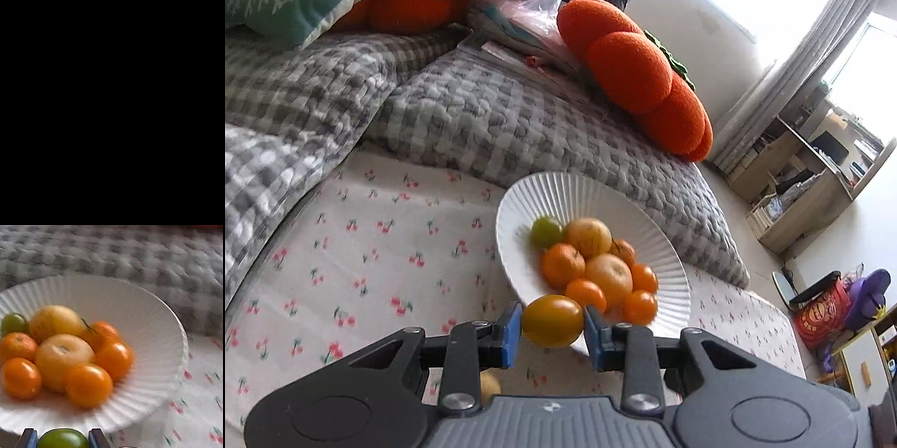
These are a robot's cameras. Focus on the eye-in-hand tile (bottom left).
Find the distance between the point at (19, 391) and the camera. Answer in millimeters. About 229 mm.
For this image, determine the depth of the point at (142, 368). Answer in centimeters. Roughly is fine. Roughly 26 cm.
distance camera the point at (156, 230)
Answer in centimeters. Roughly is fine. Its depth is about 41 cm.
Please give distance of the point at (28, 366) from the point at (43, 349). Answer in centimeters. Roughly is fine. About 2 cm.
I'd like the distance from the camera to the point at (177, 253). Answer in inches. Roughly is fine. Its depth is about 14 in.
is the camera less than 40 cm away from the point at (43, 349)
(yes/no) Yes
